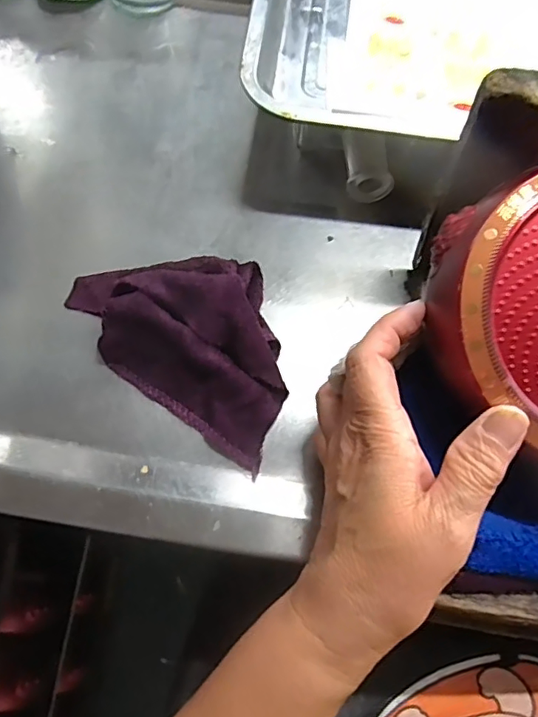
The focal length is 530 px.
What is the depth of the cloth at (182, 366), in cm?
32.1
